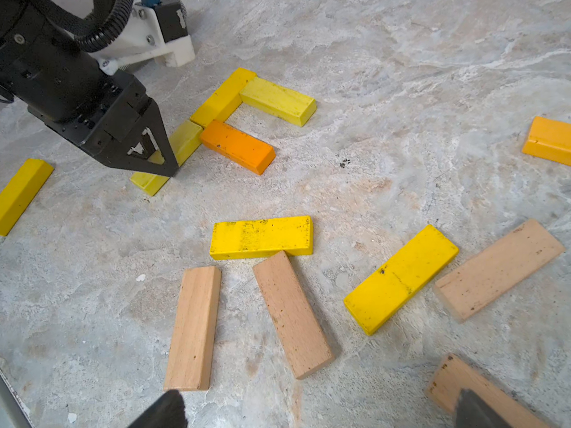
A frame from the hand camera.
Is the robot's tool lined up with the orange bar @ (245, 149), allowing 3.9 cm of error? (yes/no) No
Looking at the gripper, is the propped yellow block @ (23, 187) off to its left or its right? left
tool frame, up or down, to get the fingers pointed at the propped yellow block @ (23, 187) down
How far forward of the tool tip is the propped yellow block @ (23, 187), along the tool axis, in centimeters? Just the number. 27.1
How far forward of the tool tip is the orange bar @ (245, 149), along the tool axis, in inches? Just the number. 10.0
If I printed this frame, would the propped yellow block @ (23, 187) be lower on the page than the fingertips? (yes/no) No
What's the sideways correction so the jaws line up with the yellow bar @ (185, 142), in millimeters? 147 left
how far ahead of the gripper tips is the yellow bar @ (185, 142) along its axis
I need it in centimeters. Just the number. 27.9
